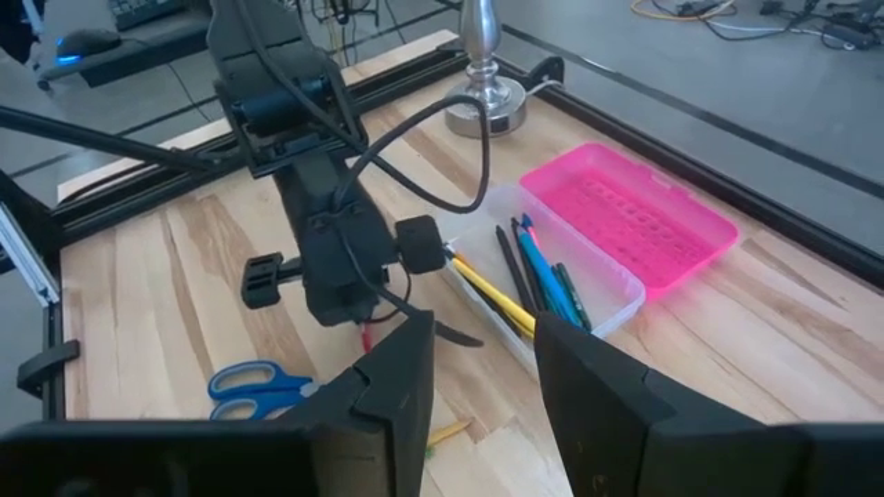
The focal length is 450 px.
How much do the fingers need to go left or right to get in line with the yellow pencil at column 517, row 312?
That's 62 millimeters right.

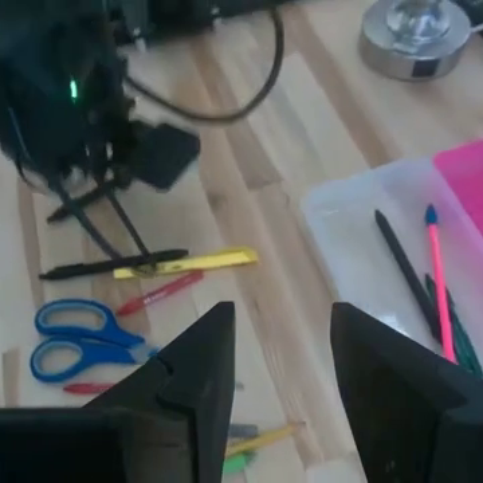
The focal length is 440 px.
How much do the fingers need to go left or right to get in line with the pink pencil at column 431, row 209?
That's 171 millimeters right.

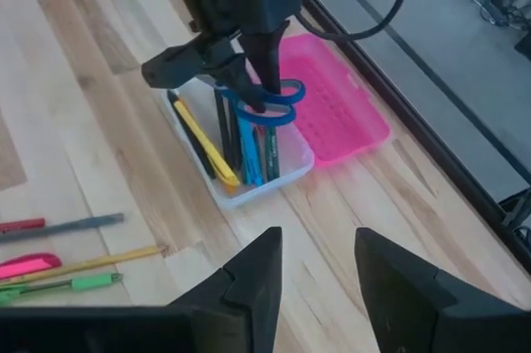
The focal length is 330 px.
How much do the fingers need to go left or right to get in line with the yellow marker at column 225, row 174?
That's 84 millimeters left.

